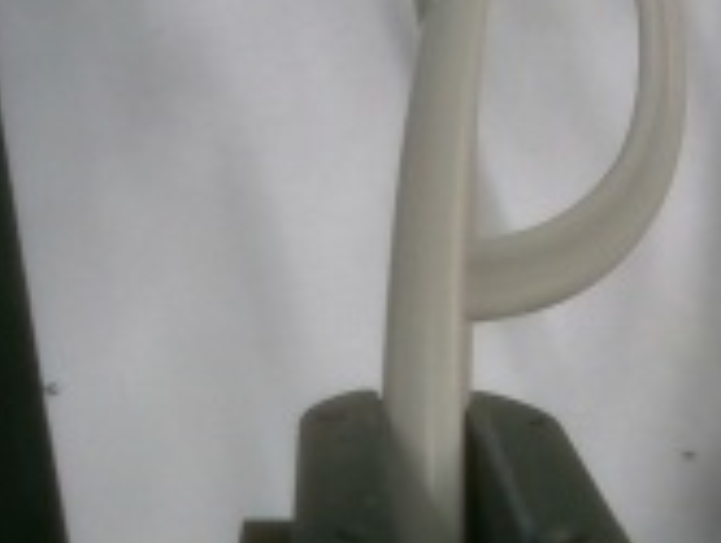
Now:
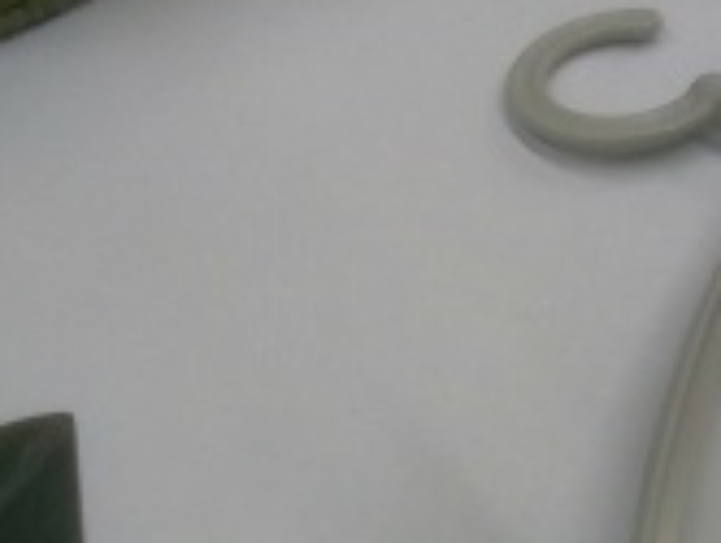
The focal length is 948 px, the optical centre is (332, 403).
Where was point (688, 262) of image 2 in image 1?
out of view
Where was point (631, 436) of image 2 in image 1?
out of view
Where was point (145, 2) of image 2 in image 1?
out of view
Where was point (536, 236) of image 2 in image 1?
out of view
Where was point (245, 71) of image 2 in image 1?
out of view
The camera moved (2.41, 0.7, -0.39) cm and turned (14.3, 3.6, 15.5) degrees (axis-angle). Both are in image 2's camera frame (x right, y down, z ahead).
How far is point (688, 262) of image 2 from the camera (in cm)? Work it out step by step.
Match in image 1: out of view, so can't triangulate
Estimated depth ≈ 23.7 cm
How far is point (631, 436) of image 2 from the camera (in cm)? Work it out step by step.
Match in image 1: out of view, so can't triangulate
Estimated depth ≈ 21.2 cm
